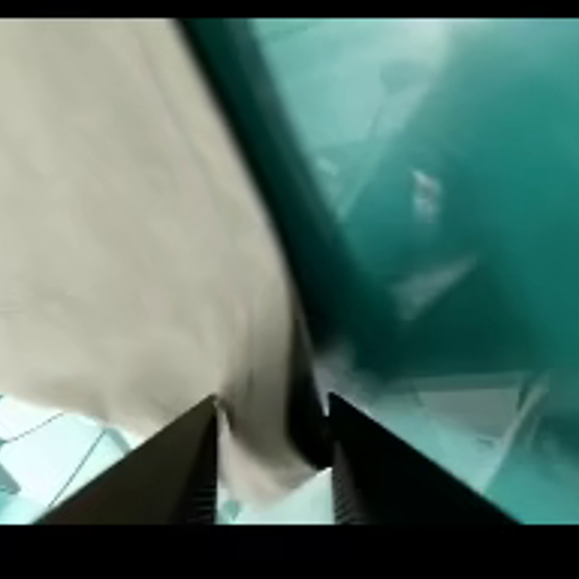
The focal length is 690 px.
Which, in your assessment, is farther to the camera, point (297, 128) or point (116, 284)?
point (116, 284)

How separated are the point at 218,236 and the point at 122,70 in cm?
3.7

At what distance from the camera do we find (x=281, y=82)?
0.381 feet

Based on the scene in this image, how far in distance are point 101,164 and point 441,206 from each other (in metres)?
0.070

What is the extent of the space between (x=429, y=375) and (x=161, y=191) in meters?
0.066

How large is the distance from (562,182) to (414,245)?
0.086 ft

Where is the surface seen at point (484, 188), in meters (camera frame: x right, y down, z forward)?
(0.031, -0.016, 0.115)

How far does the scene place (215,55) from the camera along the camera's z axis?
120mm

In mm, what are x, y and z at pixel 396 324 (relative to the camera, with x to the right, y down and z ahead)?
(21, 7, 138)

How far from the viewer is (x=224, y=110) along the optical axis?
12.4 centimetres

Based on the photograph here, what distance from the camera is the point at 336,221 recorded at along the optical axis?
0.129 meters

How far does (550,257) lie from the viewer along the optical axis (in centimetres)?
11.8

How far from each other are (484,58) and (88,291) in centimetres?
11.3

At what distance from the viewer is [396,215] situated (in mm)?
126

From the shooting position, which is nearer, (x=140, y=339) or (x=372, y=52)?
(x=372, y=52)

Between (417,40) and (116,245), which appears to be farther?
(116,245)

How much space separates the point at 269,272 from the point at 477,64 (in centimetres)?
5.7

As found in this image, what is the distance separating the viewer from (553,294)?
122 millimetres

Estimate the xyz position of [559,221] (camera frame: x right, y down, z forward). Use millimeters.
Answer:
(42, -11, 113)

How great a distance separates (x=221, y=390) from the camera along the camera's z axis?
0.173 metres

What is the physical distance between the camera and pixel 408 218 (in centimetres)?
12.6
